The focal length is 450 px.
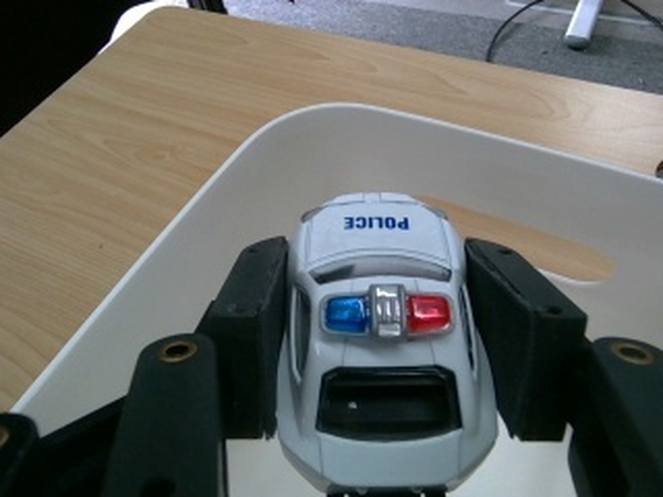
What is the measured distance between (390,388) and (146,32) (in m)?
0.530

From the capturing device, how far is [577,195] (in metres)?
0.146

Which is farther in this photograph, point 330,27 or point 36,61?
point 330,27

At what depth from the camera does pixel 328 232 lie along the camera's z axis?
82 mm

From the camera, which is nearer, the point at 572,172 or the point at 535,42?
the point at 572,172

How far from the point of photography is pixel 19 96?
40.85 inches

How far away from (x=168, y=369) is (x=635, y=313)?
0.176 meters

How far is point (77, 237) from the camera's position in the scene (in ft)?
1.103

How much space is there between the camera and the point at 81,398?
5.07 inches

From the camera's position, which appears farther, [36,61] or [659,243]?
[36,61]

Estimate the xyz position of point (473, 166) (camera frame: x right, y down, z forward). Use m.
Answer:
(0.050, -0.029, 0.158)

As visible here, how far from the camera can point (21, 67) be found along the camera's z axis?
1.021 meters

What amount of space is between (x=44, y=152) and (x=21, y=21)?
84.4 centimetres

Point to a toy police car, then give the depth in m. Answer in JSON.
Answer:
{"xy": [380, 353], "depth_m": 0.066}

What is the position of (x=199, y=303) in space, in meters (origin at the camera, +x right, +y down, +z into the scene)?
(-0.048, 0.020, 0.164)

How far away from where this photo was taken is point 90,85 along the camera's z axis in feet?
1.442

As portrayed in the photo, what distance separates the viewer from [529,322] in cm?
6.9
